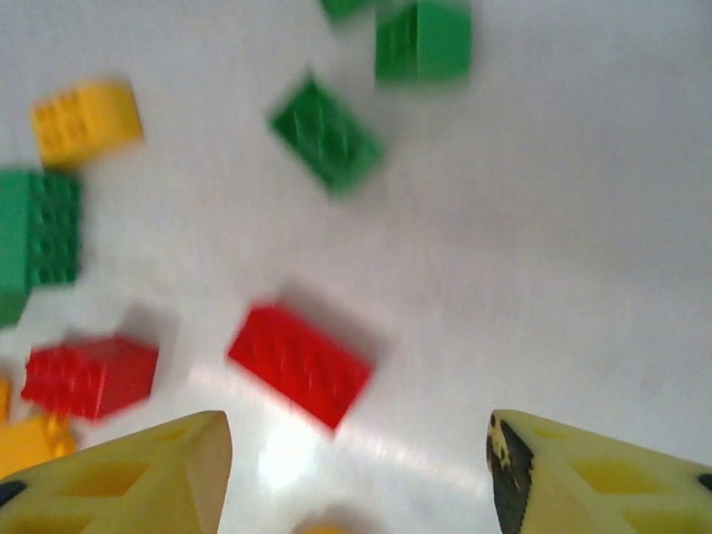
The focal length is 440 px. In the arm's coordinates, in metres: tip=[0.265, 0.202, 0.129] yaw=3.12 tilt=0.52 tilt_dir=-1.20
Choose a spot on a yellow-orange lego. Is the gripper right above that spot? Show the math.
Yellow-orange lego: pixel (38, 439)
Going straight down, the gripper lands at: (409, 345)
Gap right in the image ≈ -0.211 m
Gap up in the image ≈ -0.059 m
Image right, in the arm's axes = (cos(yaw), sin(yaw)) = (cos(3.12), sin(3.12)) = (-1.000, 0.022)
Image up, in the arm's axes = (-sin(yaw), cos(yaw)) = (-0.022, -1.000)
Move = gap right × image right + gap up × image up = -0.211 × (-1.000, 0.022) + (-0.059) × (-0.022, -1.000) = (0.212, 0.054) m
Target = tip + move = (0.265, 0.202) + (0.212, 0.054) = (0.477, 0.256) m
Length of the move = √(0.212² + 0.054²) = 0.219 m
Lined up (within 0.02 m)? 0.219 ≥ 0.02, so no
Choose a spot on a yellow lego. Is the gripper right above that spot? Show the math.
Yellow lego: pixel (90, 119)
Going straight down, the gripper lands at: (409, 345)
Gap right in the image ≈ -0.163 m
Gap up in the image ≈ 0.117 m
Image right, in the arm's axes = (cos(yaw), sin(yaw)) = (cos(3.12), sin(3.12)) = (-1.000, 0.022)
Image up, in the arm's axes = (-sin(yaw), cos(yaw)) = (-0.022, -1.000)
Move = gap right × image right + gap up × image up = -0.163 × (-1.000, 0.022) + 0.117 × (-0.022, -1.000) = (0.160, -0.121) m
Target = tip + move = (0.265, 0.202) + (0.160, -0.121) = (0.425, 0.081) m
Length of the move = √(0.160² + (-0.121)²) = 0.201 m
Lined up (within 0.02 m)? 0.201 ≥ 0.02, so no
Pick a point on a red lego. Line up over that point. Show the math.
Red lego: pixel (90, 378)
Going straight down, the gripper lands at: (409, 345)
Gap right in the image ≈ -0.148 m
Gap up in the image ≈ -0.014 m
Image right, in the arm's axes = (cos(yaw), sin(yaw)) = (cos(3.12), sin(3.12)) = (-1.000, 0.022)
Image up, in the arm's axes = (-sin(yaw), cos(yaw)) = (-0.022, -1.000)
Move = gap right × image right + gap up × image up = -0.148 × (-1.000, 0.022) + (-0.014) × (-0.022, -1.000) = (0.148, 0.011) m
Target = tip + move = (0.265, 0.202) + (0.148, 0.011) = (0.413, 0.213) m
Length of the move = √(0.148² + 0.011²) = 0.148 m
Lined up before moving (within 0.02 m)? 0.148 ≥ 0.02, so no
